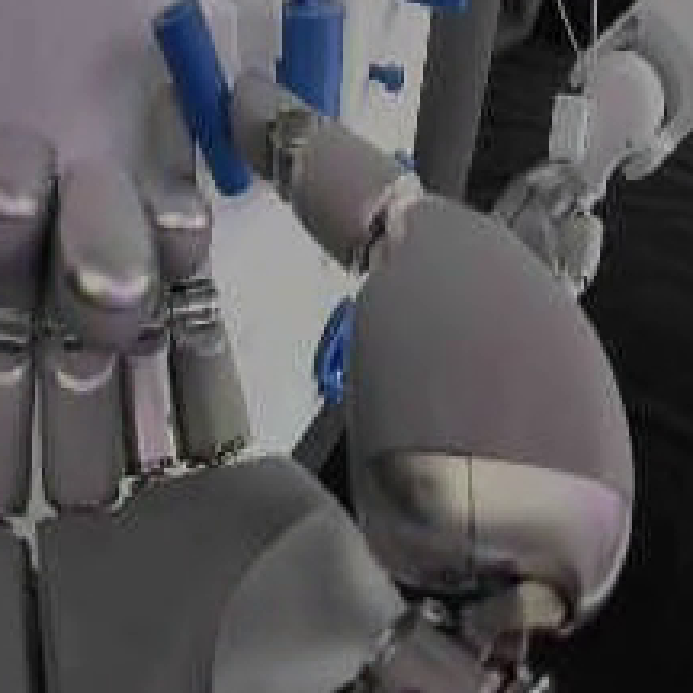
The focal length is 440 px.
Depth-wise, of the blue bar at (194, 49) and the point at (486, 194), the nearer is the blue bar at (194, 49).
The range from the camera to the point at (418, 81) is 333 mm.
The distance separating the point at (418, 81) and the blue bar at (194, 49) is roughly 280 mm.
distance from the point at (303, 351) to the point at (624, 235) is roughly 1645 mm
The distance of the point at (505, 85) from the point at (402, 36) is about 1894 mm.
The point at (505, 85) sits 1821 mm from the camera.
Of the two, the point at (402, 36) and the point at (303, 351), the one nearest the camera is the point at (402, 36).
